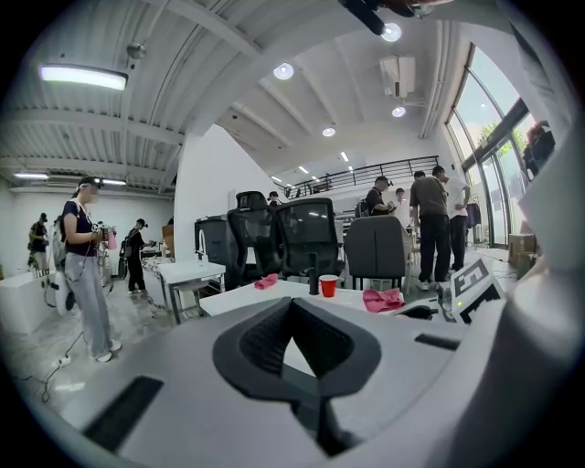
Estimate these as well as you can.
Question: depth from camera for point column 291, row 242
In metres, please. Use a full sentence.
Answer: From the lens, point column 291, row 242 is about 1.20 m away.

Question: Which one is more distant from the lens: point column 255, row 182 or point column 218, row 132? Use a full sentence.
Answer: Looking at point column 255, row 182 and point column 218, row 132, the one further back is point column 255, row 182.

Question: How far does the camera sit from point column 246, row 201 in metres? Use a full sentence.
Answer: The depth of point column 246, row 201 is 1.20 m.

